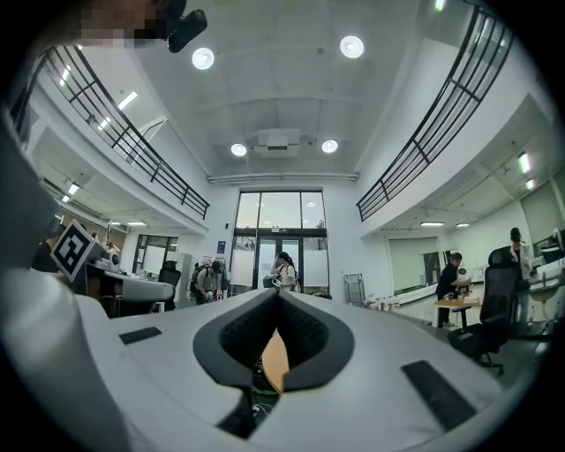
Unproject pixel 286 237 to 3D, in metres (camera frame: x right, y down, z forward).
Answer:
(0.263, 0.482, 4.528)

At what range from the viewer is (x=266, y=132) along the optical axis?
3547 millimetres

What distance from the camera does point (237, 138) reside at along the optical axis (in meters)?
4.205

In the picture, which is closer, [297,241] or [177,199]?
[177,199]

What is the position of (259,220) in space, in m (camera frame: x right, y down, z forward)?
(-0.687, -0.132, 4.817)

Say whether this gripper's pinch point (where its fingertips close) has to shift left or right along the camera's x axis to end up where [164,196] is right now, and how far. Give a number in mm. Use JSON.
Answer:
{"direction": "left", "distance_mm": 2791}

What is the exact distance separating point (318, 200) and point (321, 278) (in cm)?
282.0

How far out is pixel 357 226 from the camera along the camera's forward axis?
4.206m

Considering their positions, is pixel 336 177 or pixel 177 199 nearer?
pixel 177 199

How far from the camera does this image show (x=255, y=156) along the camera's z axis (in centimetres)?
478.4

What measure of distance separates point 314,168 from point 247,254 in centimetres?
413.5

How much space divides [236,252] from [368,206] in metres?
4.698

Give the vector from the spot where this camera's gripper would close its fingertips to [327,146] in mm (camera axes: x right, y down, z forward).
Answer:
(1464, -2402, 3447)

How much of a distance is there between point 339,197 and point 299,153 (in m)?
2.271

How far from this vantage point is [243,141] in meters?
4.350

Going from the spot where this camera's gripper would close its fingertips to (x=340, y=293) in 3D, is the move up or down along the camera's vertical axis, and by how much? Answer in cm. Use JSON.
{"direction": "down", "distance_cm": 207.4}

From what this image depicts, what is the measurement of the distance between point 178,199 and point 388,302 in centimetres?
705.6

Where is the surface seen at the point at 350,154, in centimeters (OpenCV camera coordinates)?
(270.2, -261.8, 436.6)

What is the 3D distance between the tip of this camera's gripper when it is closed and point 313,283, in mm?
4450

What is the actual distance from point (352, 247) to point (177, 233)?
21.595ft

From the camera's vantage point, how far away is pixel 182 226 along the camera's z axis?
12.464 ft

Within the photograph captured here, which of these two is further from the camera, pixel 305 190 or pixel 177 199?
pixel 305 190

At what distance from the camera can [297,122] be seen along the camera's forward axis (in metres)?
3.704

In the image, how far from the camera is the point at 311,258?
4266 mm

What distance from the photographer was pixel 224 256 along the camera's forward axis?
4183 millimetres
